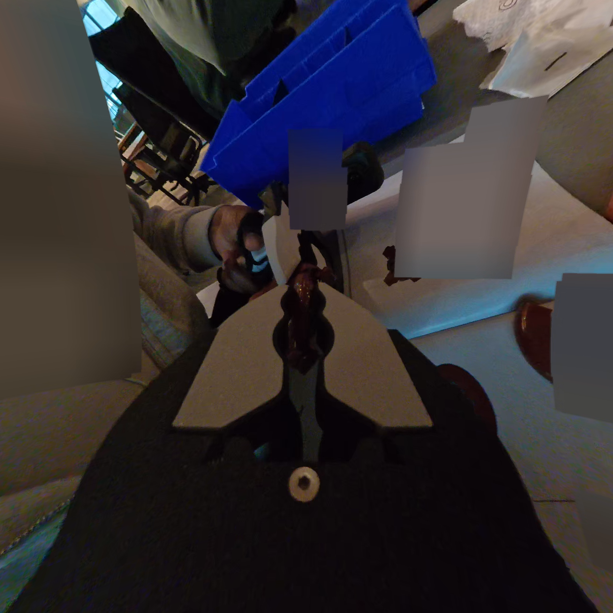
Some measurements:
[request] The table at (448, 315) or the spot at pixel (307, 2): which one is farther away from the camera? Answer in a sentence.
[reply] The spot at pixel (307, 2) is deeper.
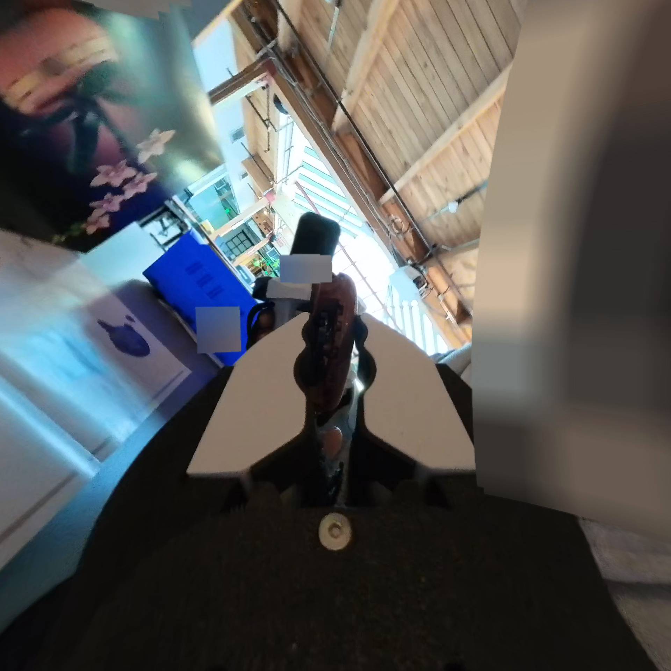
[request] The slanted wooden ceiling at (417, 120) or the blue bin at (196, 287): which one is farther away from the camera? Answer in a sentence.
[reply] The slanted wooden ceiling is deeper.
